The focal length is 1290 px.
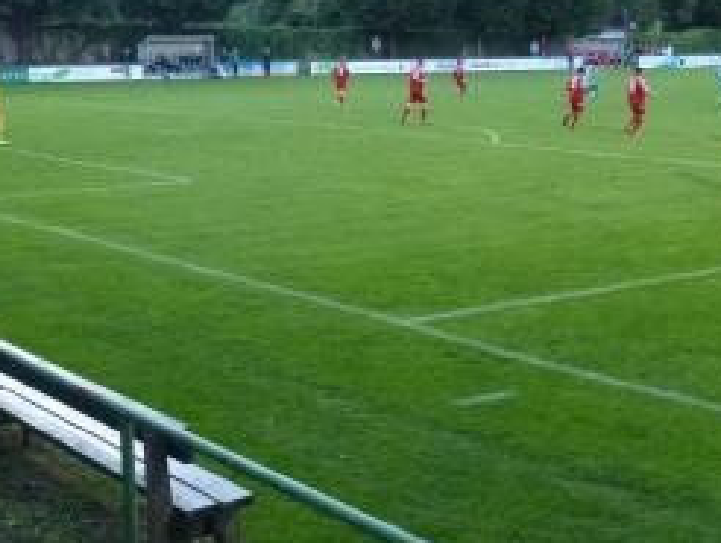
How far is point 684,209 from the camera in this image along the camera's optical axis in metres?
20.6

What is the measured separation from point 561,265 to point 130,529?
33.7 ft

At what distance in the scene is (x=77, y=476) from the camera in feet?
26.9

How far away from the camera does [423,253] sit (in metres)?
16.5

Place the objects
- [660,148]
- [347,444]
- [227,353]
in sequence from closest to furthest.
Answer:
[347,444] → [227,353] → [660,148]

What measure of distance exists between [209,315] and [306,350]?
173cm

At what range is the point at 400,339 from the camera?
476 inches

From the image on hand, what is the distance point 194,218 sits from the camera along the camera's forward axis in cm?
1936

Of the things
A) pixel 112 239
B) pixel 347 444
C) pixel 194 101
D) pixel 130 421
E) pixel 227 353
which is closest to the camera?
pixel 130 421

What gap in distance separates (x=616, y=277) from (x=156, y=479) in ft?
31.3

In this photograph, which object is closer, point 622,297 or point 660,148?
point 622,297

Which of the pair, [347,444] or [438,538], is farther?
[347,444]

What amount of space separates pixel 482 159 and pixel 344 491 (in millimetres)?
20223

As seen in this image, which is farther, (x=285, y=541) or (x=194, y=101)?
(x=194, y=101)

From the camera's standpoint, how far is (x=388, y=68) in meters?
75.1

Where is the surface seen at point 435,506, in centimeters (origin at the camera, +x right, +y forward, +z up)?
(45, 789, -143)

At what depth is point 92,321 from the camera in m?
12.7

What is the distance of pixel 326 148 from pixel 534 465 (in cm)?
2211

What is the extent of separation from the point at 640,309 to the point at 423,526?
649 cm

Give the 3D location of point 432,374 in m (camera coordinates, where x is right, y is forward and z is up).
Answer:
(0.59, 10.88, -0.86)

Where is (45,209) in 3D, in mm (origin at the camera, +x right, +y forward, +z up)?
(-5051, 20310, 990)

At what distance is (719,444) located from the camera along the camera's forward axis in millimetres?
9245

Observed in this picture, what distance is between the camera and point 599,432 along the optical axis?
9.41m
